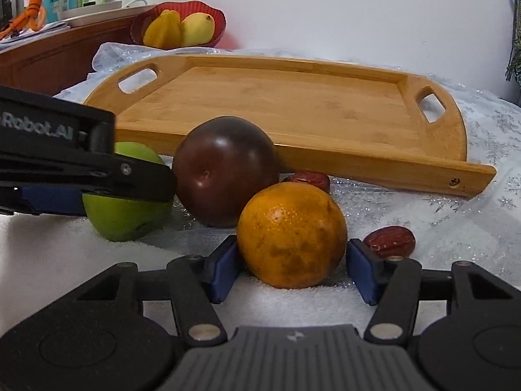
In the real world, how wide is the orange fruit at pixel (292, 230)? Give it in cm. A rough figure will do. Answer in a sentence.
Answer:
The orange fruit at pixel (292, 230) is roughly 5 cm across.
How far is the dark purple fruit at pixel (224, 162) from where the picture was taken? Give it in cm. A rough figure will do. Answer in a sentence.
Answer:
As far as I can tell, the dark purple fruit at pixel (224, 162) is 16 cm from the camera.
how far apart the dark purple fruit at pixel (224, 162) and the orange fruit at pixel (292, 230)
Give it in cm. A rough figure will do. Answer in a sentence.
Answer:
The straight-line distance between the dark purple fruit at pixel (224, 162) and the orange fruit at pixel (292, 230) is 5 cm.
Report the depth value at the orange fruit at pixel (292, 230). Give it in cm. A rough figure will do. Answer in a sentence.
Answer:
Looking through the camera, the orange fruit at pixel (292, 230) is about 13 cm away.
